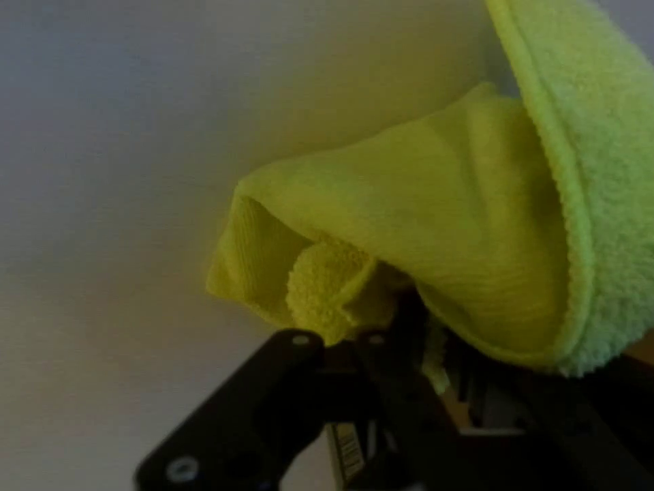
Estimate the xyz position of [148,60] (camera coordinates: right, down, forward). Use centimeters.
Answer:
(-6.2, -6.4, 17.5)

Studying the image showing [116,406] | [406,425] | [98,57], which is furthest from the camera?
[116,406]

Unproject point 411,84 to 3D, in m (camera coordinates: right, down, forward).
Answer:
(0.034, -0.065, 0.201)

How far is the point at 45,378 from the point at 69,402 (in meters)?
0.029

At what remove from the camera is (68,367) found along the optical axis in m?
0.285

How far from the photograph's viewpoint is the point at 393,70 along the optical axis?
196mm

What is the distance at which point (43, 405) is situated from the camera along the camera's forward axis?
30.4cm

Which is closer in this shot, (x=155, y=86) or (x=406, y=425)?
(x=406, y=425)

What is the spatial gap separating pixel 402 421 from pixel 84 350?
0.238 meters

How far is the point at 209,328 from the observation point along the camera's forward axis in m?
0.284

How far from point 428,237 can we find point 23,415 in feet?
0.982

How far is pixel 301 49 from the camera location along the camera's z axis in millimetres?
183

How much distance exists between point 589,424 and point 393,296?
0.233 ft

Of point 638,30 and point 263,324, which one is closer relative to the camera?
point 638,30

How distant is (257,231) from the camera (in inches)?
7.76

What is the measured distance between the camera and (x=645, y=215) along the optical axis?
0.306 ft

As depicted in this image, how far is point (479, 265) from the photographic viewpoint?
113 mm

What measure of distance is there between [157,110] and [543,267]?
14.8 cm

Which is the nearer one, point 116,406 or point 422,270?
point 422,270

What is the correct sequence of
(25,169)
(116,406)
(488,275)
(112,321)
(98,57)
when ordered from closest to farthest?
(488,275)
(98,57)
(25,169)
(112,321)
(116,406)

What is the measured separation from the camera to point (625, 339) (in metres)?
0.097

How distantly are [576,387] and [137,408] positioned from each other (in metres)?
0.295

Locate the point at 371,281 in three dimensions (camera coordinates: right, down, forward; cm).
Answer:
(1.3, 1.1, 14.9)
